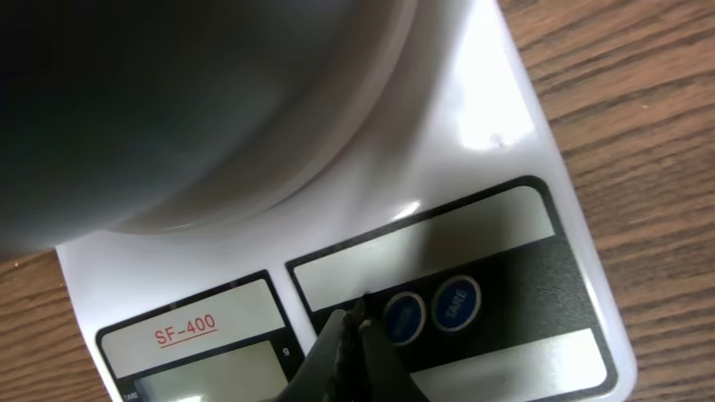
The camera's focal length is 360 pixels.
Operator: Tell me the distance between the camera and the scale at (x=492, y=146).
(A) 85 mm
(B) 40 mm
(C) 181 mm
(D) 385 mm
Robot: (A) 85 mm
Operator: Tell me the distance between the camera and the surface at (x=399, y=318).
(A) 94 mm
(B) 286 mm
(C) 54 mm
(D) 164 mm
Robot: (A) 94 mm
Operator: Tell me the distance between the camera and the surface at (x=212, y=326).
(A) 107 mm
(B) 64 mm
(C) 178 mm
(D) 39 mm
Robot: (A) 107 mm
Operator: Tell me the distance between the camera and the surface at (x=496, y=344).
(A) 47 mm
(B) 13 mm
(C) 89 mm
(D) 25 mm
Robot: (C) 89 mm
Operator: Tell me the distance between the camera and the surface at (x=296, y=355).
(A) 102 mm
(B) 293 mm
(C) 173 mm
Robot: (A) 102 mm
Operator: Tell me the distance between the camera and the surface at (x=563, y=323).
(A) 85 mm
(B) 50 mm
Robot: (A) 85 mm
Operator: Can you tell how far the surface at (x=656, y=166) is from the camera?
(A) 144 mm
(B) 220 mm
(C) 94 mm
Robot: (C) 94 mm
